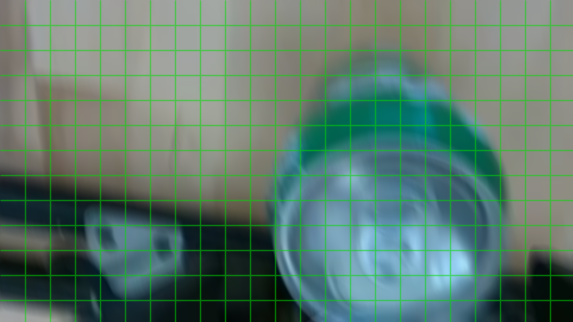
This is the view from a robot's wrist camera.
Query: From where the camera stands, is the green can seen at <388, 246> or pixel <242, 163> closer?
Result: The green can seen at <388, 246>
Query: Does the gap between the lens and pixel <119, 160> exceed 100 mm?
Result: Yep
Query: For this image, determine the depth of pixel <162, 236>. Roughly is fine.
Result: 240 mm
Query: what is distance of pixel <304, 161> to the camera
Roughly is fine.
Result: 109 mm
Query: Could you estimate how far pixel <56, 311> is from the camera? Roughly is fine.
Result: 274 mm
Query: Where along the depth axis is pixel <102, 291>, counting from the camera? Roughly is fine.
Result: 247 mm
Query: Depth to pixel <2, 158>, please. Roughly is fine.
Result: 259 mm
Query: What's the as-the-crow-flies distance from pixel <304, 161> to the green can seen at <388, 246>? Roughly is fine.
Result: 30 mm
